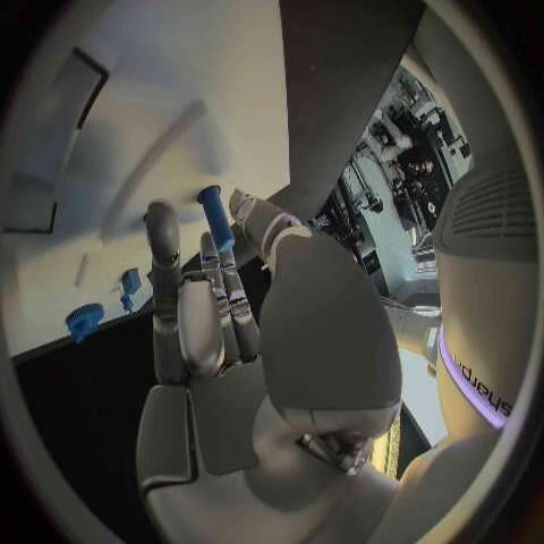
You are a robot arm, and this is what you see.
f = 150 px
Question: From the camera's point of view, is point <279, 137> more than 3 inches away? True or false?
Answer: true

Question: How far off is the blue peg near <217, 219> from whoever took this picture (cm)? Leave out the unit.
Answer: 11.4

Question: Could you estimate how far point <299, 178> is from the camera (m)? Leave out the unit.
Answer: 0.224

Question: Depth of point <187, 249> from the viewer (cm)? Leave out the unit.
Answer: 19.9

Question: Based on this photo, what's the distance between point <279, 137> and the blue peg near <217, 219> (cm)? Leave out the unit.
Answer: 8.0

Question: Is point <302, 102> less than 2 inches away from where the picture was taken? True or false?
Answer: false

